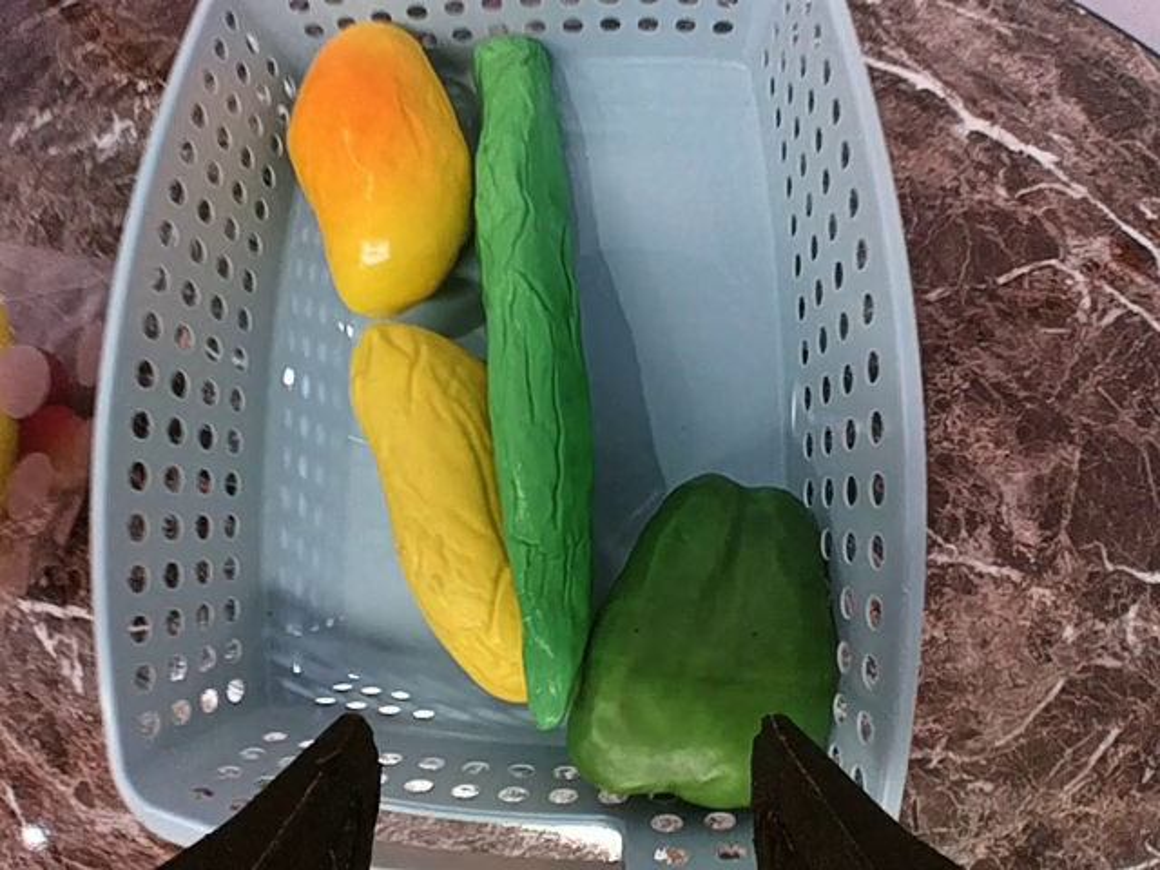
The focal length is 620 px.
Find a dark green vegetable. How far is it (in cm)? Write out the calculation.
Pixel: (537, 376)
Edges: (490, 386), (585, 378)
Span in the image = √((585 - 490)² + (386 - 378)²) = 95 px
Real span ≈ 2.7 cm
Depth = focal length · real span / span in the image = 620 · 2.7 / 95 = 17.6 cm
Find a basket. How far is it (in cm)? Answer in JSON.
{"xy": [747, 307], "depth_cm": 21.1}
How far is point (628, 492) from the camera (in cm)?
20.7
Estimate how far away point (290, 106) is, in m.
0.218
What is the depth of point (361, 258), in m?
0.184
